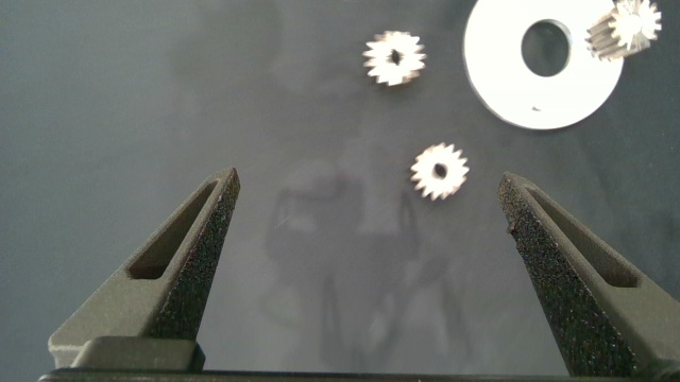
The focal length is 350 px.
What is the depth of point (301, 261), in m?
0.295
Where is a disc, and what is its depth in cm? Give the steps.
Pixel: (510, 90)
Opposite edges: (465, 64), (623, 64)
Size in pixels = 623 − 465 = 158 px
Physical size ≈ 13.6 cm
Distance from the camera = focal length × physical size ÷ size in pixels = 350 × 13.6 ÷ 158 = 30.1 cm
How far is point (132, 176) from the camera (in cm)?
28.2
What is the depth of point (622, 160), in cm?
30.4
